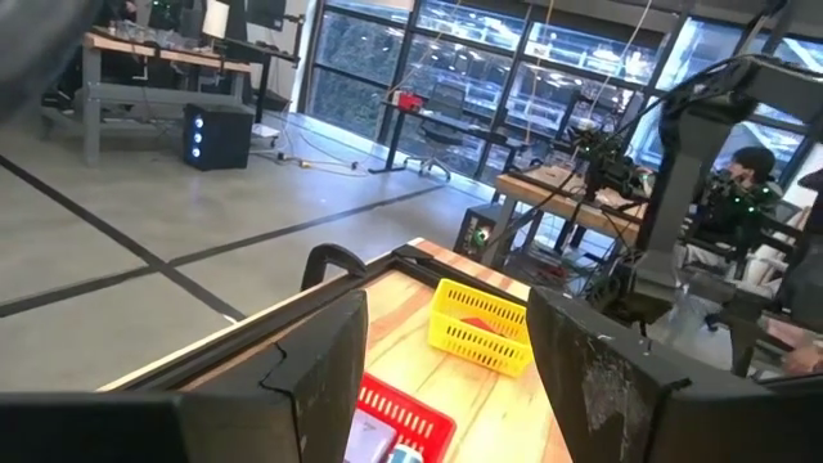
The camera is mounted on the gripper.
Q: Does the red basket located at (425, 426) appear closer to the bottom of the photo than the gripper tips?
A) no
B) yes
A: B)
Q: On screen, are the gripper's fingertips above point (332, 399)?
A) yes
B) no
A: A)
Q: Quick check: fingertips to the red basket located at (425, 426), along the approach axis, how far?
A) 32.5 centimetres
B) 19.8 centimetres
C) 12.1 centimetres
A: B)
